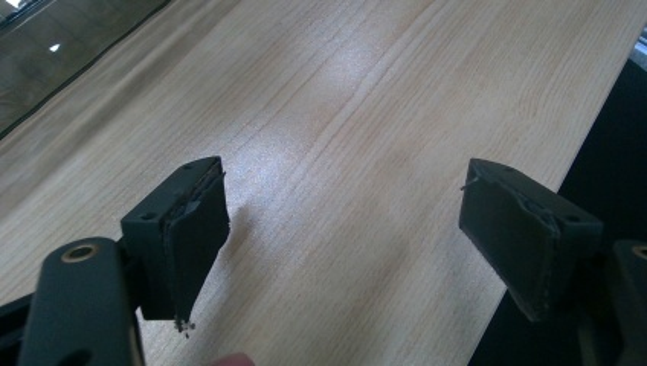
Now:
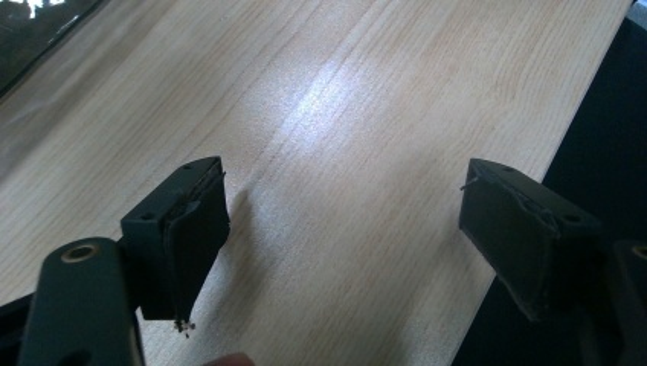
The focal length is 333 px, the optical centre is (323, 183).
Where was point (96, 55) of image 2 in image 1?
[162, 47]
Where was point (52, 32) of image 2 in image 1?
[122, 26]
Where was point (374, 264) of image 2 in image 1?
[410, 252]
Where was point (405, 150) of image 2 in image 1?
[439, 153]
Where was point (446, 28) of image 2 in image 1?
[477, 49]
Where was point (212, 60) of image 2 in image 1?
[269, 59]
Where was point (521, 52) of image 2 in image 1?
[542, 75]
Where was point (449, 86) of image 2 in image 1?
[479, 99]
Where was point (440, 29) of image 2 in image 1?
[472, 49]
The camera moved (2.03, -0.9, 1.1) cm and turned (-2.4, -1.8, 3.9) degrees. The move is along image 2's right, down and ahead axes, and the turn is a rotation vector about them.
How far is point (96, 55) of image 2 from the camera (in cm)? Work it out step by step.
Same point in image 1: (162, 47)
Lens distortion: small
With the camera's turn undone = (162, 47) rotated by (2.4, 1.8, -3.9) degrees = (163, 44)
Shift in x = 163 - 96 = 67 px
Pixels from centre = 163 - 323 = -160 px
Depth = (focal length * move right - pixels from centre * move ahead) / shift = (333 * 2.03 - (-160) * 1.1) / 67 = (675.99 - (-176)) / 67 = 851.99 / 67 = 12.7 cm
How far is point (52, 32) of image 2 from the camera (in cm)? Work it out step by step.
Same point in image 1: (122, 26)
Lens distortion: small
With the camera's turn undone = (122, 26) rotated by (2.4, 1.8, -3.9) degrees = (122, 26)
Shift in x = 122 - 52 = 70 px
Pixels from centre = 122 - 323 = -201 px
Depth = (focal length * move right - pixels from centre * move ahead) / shift = (333 * 2.03 - (-201) * 1.1) / 70 = (675.99 - (-221.1)) / 70 = 897.09 / 70 = 12.8 cm
